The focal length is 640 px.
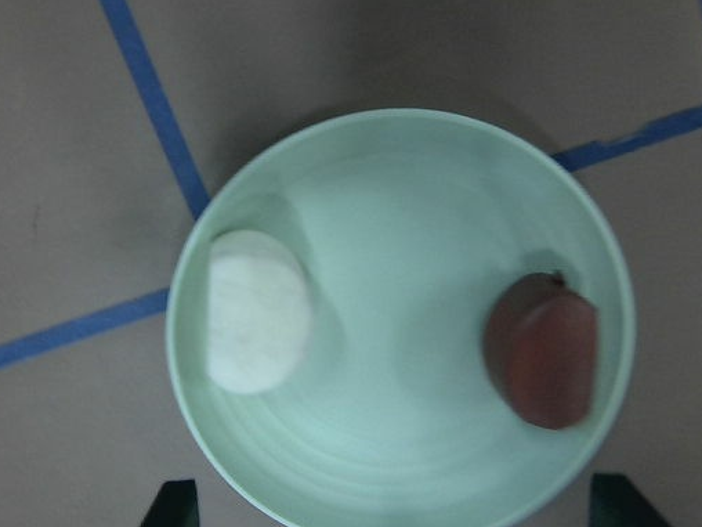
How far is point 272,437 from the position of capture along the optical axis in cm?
29.4

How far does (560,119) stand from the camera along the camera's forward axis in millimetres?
280

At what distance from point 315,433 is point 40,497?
136mm

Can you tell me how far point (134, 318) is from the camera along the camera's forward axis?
28.6 cm

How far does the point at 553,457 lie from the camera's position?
29.5 centimetres

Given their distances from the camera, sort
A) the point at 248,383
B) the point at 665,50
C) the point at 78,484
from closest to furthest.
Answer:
the point at 248,383
the point at 665,50
the point at 78,484

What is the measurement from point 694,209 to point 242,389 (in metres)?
0.217

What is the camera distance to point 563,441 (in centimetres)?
29.5

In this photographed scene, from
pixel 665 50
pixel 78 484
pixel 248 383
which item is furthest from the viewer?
pixel 78 484

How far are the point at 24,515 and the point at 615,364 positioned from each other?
11.20 inches

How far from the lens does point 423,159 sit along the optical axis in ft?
0.883

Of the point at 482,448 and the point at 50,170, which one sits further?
the point at 482,448

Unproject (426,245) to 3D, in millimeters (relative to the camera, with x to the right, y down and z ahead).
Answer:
(33, -8, 283)

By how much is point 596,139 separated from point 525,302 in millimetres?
80

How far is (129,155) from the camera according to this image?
0.269 metres

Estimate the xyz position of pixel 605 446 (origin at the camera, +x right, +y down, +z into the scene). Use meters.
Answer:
(0.127, 0.091, 0.322)

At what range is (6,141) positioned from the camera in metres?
0.263

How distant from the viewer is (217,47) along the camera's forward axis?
26.1 centimetres

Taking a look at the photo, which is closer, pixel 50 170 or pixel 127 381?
pixel 50 170

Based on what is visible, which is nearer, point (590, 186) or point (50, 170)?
point (50, 170)

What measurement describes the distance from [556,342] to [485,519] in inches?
3.83

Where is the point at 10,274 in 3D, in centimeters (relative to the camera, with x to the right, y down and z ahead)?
(-14.9, 0.5, 27.7)

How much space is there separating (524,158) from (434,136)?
0.037 metres
